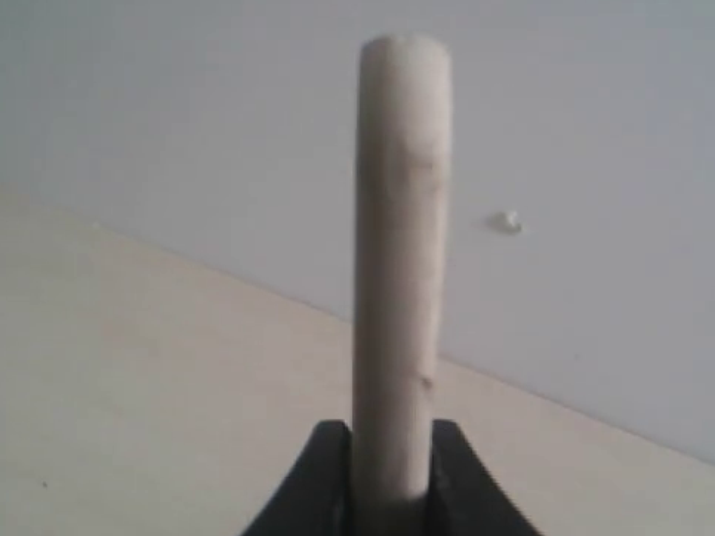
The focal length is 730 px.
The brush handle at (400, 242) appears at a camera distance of 8.1 cm.
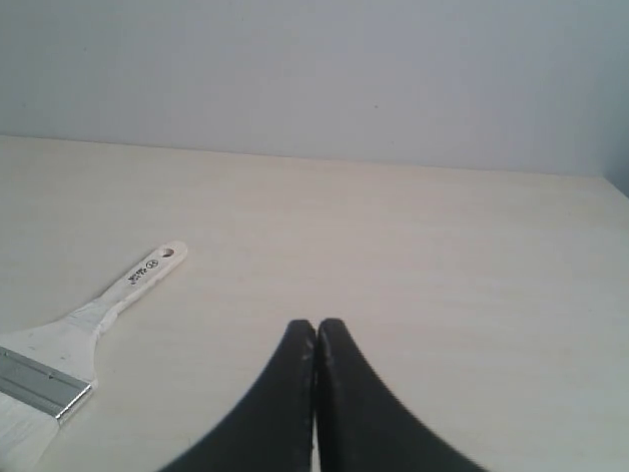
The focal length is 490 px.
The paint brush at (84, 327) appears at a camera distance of 38.2 cm.
